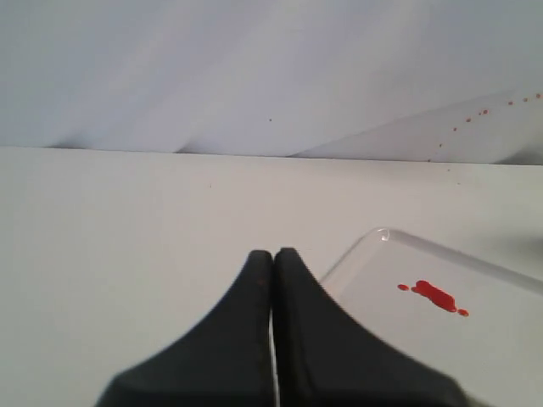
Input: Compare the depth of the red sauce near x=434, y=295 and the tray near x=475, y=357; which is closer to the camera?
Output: tray
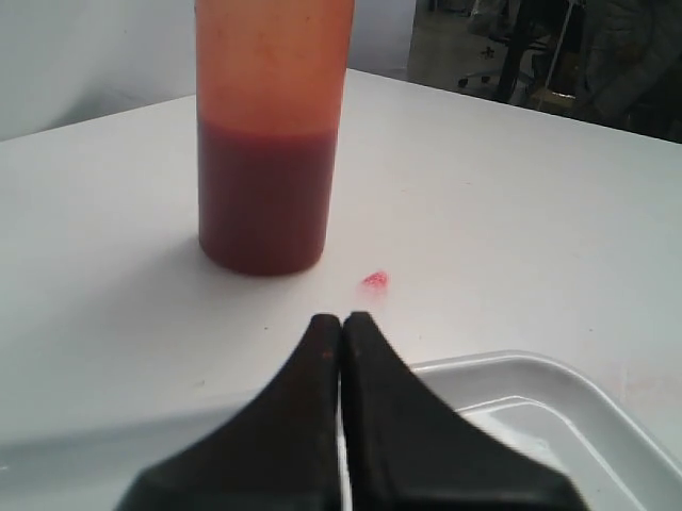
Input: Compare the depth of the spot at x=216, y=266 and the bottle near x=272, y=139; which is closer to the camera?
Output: bottle near x=272, y=139
